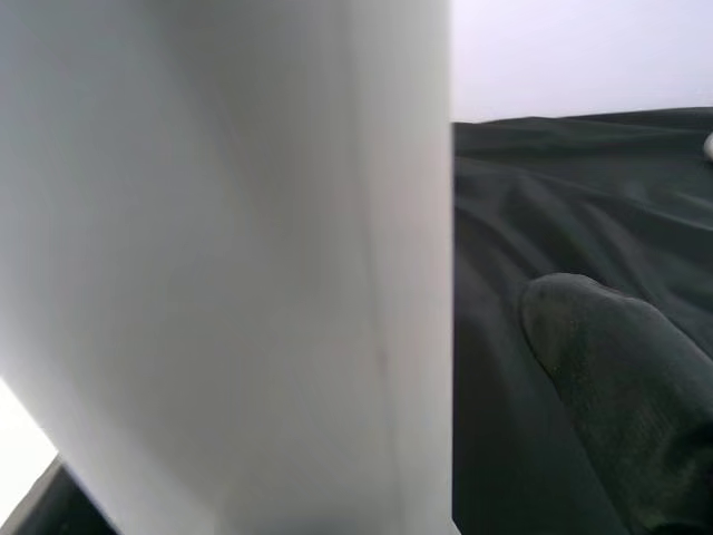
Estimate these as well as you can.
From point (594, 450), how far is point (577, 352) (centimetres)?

1.5 centimetres

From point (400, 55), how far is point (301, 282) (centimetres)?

4.4 centimetres

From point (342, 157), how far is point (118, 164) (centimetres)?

3.1 centimetres

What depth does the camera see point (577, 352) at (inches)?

2.9 inches

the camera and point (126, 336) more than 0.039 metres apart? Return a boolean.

true

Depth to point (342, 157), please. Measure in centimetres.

5.2 centimetres

